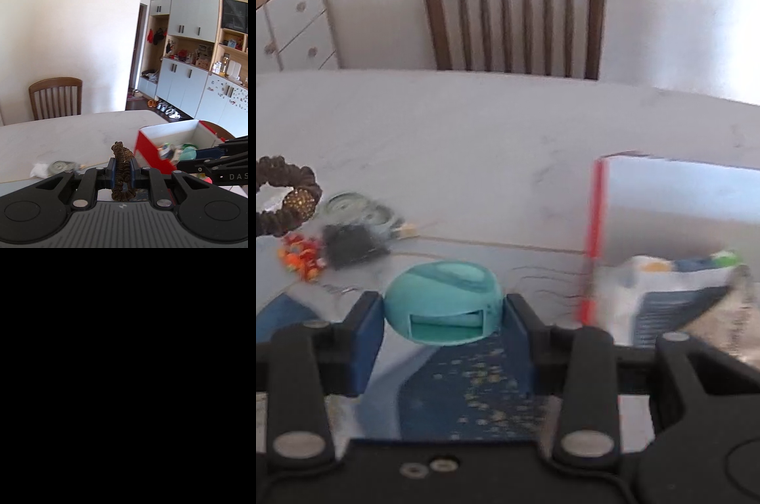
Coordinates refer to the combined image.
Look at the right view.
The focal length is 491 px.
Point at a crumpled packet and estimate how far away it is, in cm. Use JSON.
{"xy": [673, 301], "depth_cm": 29.3}
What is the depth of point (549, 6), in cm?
114.1
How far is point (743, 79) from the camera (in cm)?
118.1
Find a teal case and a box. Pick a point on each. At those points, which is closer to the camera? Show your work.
Teal case: pixel (442, 304), depth ≈ 13.5 cm
Box: pixel (594, 242), depth ≈ 26.8 cm
Comparison: 13.5 < 26.8
Closer: teal case
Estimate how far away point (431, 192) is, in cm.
47.7
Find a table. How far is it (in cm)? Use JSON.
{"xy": [456, 136], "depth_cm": 54.3}
